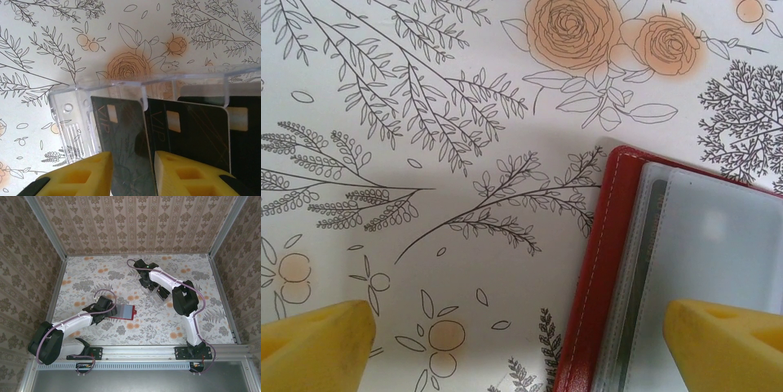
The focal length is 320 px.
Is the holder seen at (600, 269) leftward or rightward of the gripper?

Right

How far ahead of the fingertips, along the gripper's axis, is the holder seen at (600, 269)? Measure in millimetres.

23 millimeters

